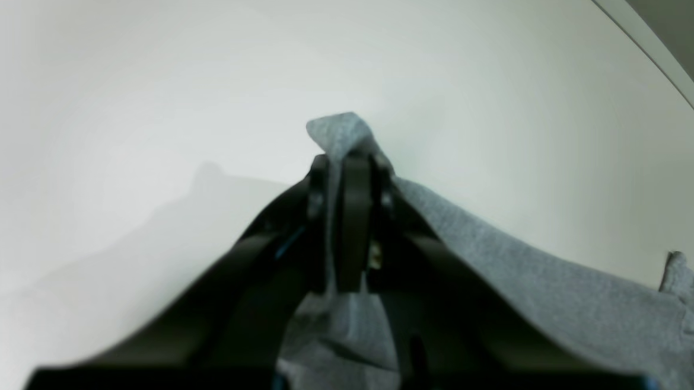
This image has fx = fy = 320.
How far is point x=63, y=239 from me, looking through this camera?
approximately 164 millimeters
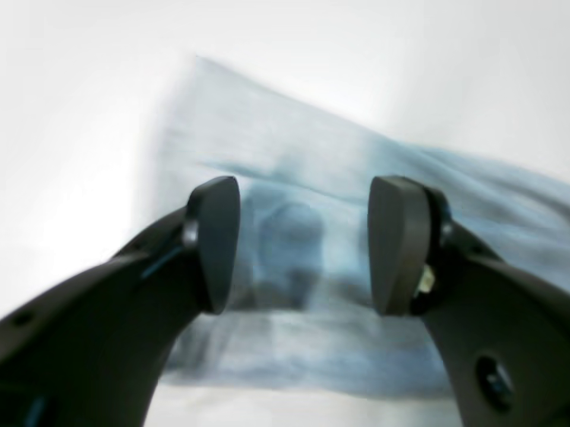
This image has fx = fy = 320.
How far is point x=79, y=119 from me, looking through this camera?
approximately 187 millimeters
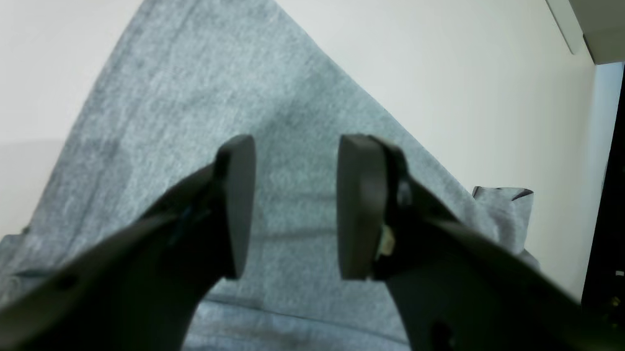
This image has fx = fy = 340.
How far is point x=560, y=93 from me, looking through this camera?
approximately 534 millimeters
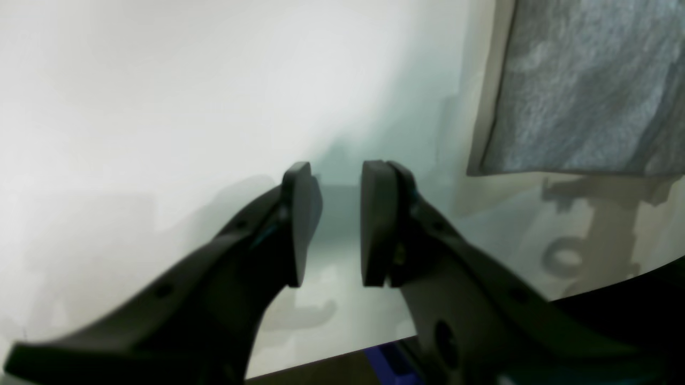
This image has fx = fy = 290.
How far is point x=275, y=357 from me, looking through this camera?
approximately 199 millimeters
